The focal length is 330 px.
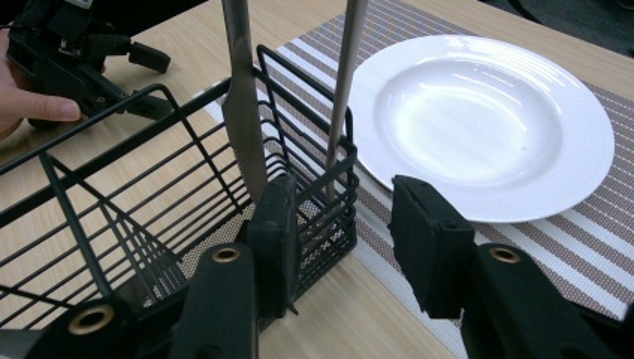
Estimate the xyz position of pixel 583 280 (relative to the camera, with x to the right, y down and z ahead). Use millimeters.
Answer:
(183, 69, 221)

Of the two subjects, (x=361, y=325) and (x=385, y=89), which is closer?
(x=361, y=325)

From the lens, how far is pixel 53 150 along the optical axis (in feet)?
1.07

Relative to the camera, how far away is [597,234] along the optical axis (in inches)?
9.38

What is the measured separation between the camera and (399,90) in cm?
31.7

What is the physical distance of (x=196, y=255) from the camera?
254mm

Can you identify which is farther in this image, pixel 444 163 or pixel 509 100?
pixel 509 100

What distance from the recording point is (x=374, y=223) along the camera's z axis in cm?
25.7

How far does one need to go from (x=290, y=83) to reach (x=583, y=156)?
27.2 cm

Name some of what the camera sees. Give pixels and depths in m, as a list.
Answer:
- knife (241,96): 0.170 m

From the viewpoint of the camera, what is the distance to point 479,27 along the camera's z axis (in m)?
0.39

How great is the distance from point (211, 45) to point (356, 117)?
0.805ft

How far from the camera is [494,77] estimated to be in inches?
12.17

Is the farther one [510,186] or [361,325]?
[510,186]

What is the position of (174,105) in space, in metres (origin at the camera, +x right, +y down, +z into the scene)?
(-0.067, -0.035, 0.152)

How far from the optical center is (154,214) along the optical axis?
27.7 cm

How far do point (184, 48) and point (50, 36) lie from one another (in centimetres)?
16.3

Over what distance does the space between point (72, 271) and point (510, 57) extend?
423mm
